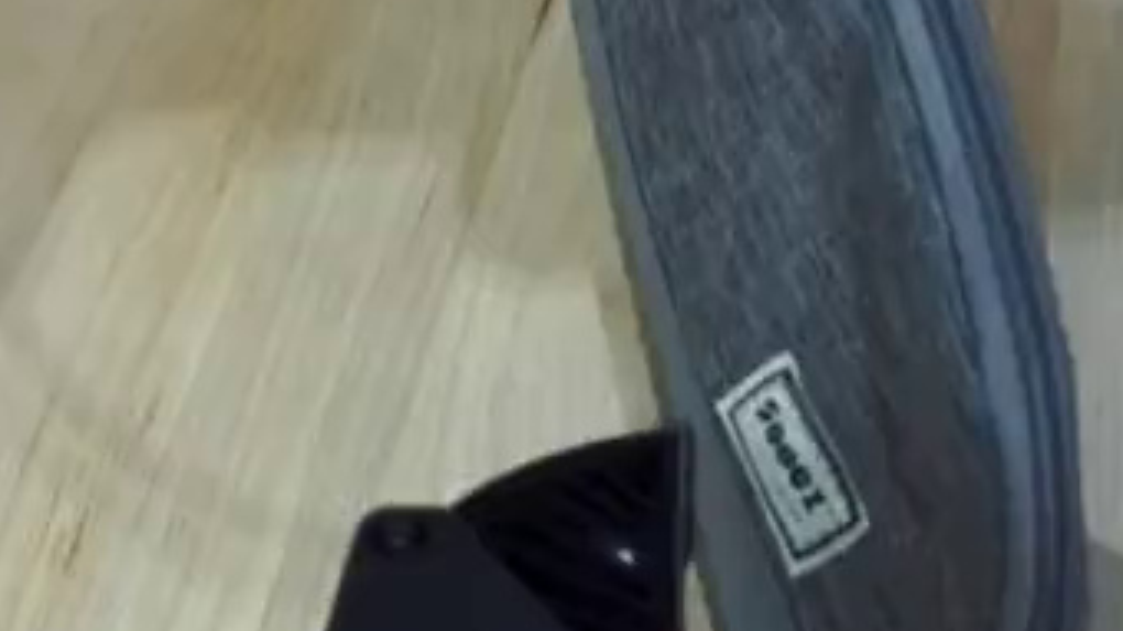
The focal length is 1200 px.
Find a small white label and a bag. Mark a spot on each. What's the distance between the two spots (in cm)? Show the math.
Small white label: pixel (771, 424), depth: about 22.4 cm
Bag: pixel (810, 150), depth: about 21.7 cm
Gap in the image plane: about 5.0 cm
Depth gap = 22.4 - 21.7 = 0.7 cm
Straight-line distance = sqrt(gap in the image plane^2 + depth gap^2) = sqrt(5.0^2 + 0.7^2) = 5.0 cm
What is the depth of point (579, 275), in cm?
28.4
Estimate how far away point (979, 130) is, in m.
0.19
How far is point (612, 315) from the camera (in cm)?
28.0
